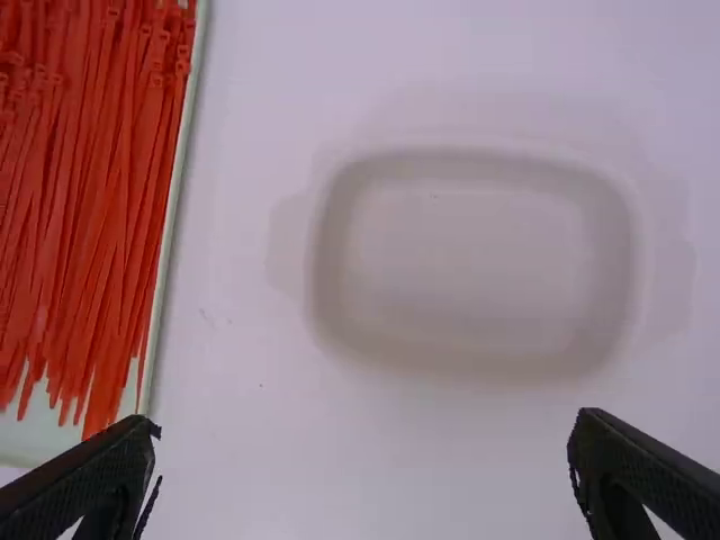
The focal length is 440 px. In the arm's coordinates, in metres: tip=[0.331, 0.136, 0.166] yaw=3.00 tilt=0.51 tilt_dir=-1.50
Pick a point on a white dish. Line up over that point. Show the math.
White dish: pixel (474, 259)
Where the gripper would land: (400, 340)
Gap right in the picture ≈ 0.049 m
Gap up in the picture ≈ 0.052 m
Picture right, in the arm's axes = (cos(yaw), sin(yaw)) = (cos(3.00), sin(3.00)) = (-0.990, 0.141)
Picture up, in the arm's axes = (-sin(yaw), cos(yaw)) = (-0.141, -0.990)
Move = gap right × picture right + gap up × picture up = 0.049 × (-0.990, 0.141) + 0.052 × (-0.141, -0.990) = (-0.056, -0.045) m
New position = tip + move = (0.331, 0.136) + (-0.056, -0.045) = (0.275, 0.091) m
Distance to move = √((-0.056)² + (-0.045)²) = 0.072 m
Already lined up (within 0.02 m)? 0.072 ≥ 0.02, so no
